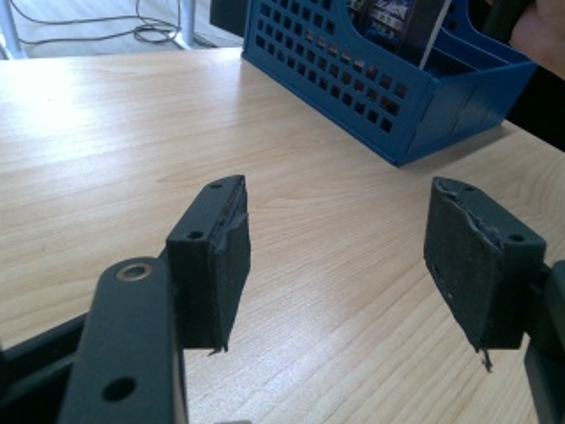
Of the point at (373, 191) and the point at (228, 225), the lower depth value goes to the point at (228, 225).
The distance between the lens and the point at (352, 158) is 357 millimetres.
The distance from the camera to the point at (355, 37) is 350 millimetres.
